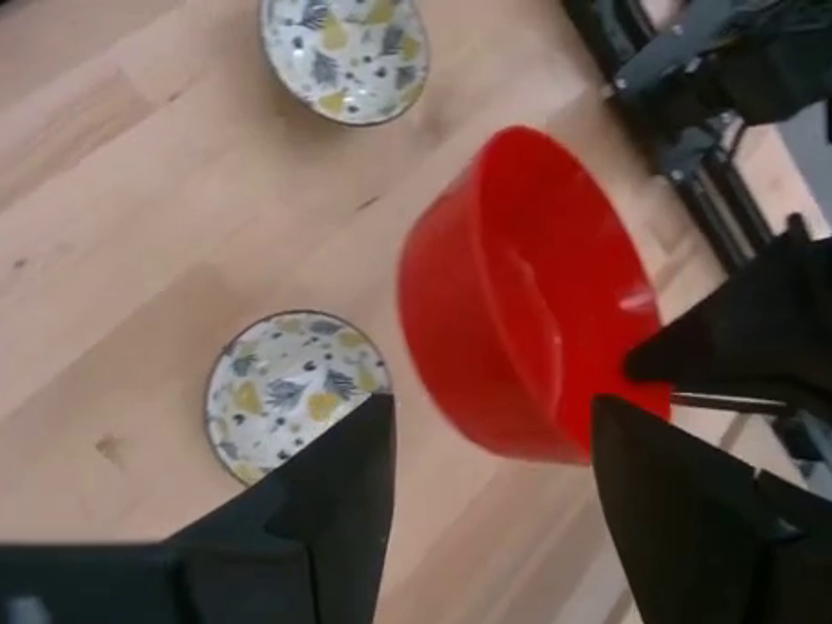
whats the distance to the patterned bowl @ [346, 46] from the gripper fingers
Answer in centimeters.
41.4 centimeters.
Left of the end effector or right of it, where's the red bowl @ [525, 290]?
Right, I think.
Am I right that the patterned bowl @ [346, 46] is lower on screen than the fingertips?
No.
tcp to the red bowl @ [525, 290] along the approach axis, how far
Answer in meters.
Looks like 0.144 meters.
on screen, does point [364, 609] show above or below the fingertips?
Point [364, 609] appears below the fingertips in the photo.
